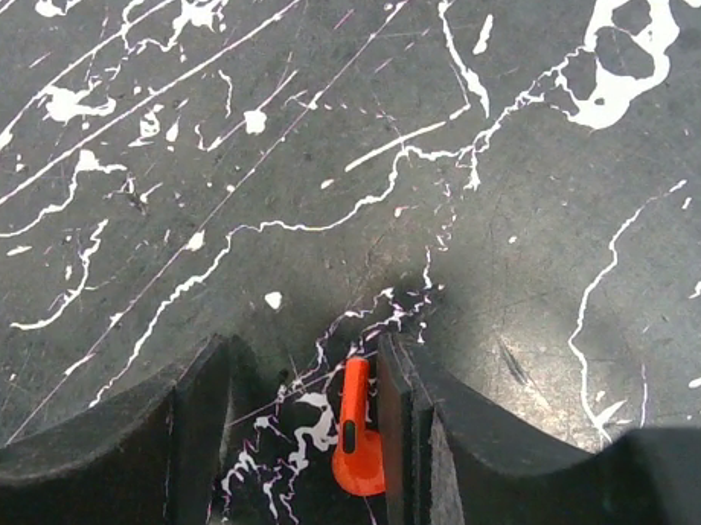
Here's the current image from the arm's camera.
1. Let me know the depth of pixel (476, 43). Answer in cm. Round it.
About 16 cm from the camera.
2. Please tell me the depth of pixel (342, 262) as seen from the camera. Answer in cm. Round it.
Looks like 16 cm.
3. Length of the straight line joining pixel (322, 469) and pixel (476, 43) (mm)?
approx 118 mm
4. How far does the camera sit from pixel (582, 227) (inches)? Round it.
About 6 in.
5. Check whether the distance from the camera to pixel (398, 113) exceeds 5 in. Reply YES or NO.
YES
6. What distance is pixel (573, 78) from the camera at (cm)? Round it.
I'd estimate 16 cm.
